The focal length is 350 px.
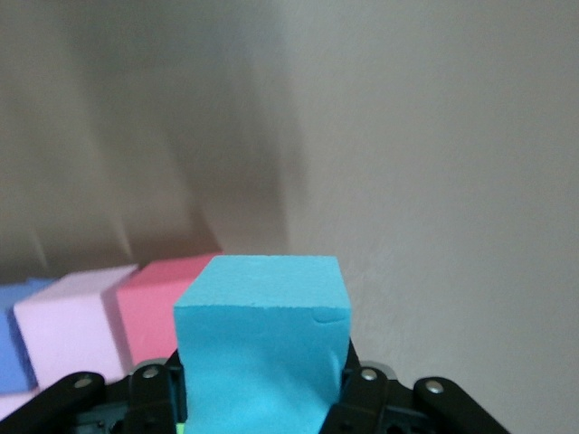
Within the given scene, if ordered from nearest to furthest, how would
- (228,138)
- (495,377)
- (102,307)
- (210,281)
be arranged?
(210,281)
(102,307)
(228,138)
(495,377)

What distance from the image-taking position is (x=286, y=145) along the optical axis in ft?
0.86

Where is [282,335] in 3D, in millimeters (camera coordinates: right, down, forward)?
(-3, 38, 115)

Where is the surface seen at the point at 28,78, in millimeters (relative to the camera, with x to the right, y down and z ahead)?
(-192, -104, 253)

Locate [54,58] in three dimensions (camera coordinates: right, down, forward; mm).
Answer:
(-171, -117, 250)

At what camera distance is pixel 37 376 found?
0.24 metres

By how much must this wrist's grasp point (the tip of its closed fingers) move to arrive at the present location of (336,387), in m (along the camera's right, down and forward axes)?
(0.025, -0.005, -0.045)

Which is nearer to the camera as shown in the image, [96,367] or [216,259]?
[216,259]

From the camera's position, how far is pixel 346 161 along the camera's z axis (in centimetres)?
26.5

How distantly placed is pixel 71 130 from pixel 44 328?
0.14 m

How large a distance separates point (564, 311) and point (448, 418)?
26.7 centimetres

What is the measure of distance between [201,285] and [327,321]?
0.05m

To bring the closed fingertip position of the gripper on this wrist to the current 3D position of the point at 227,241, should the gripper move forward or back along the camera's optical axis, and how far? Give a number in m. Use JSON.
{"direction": "forward", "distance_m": 0.113}

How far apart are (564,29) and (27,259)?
1.441 feet

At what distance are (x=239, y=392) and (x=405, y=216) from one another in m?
0.20

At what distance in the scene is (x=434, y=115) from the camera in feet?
0.84

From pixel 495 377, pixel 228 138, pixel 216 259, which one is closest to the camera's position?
pixel 216 259

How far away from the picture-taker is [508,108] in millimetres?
256

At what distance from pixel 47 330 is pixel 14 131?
0.15 meters

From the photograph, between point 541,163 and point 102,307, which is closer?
point 102,307

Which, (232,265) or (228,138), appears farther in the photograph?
(228,138)

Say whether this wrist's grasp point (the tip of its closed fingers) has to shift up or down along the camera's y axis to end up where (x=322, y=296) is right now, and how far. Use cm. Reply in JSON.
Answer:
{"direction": "up", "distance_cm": 3.6}

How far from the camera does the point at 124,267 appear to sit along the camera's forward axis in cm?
28.2

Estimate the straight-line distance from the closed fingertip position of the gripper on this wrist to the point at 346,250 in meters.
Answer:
0.13

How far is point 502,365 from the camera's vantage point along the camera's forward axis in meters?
0.30

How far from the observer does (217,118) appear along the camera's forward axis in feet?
0.85

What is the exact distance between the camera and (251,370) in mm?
118
